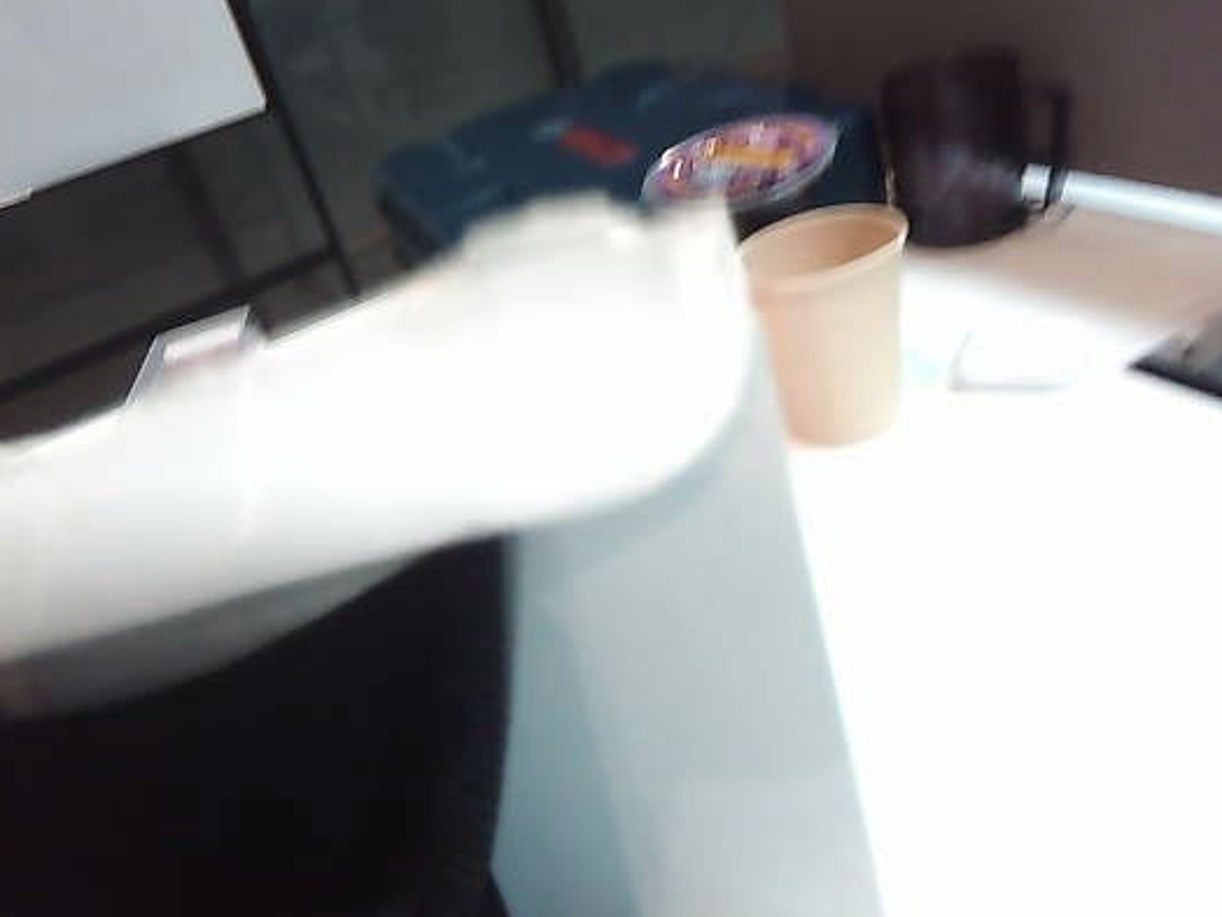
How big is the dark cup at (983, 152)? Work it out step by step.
Real size ≈ 10.5 cm
Endpoints: (966, 54), (997, 233)
Size in pixels = √((997 − 966)² + (233 − 54)²) = 182 px
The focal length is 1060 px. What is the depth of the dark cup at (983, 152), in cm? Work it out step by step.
Depth = focal length × real size ÷ size in pixels = 1060 × 10.5 ÷ 182 = 61.2 cm
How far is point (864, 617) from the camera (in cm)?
40.1
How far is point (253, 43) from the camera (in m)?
2.272
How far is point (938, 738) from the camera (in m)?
0.344
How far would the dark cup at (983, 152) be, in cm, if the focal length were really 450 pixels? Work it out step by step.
Depth = focal length × real size ÷ size in pixels = 450 × 10.5 ÷ 182 = 26.0 cm
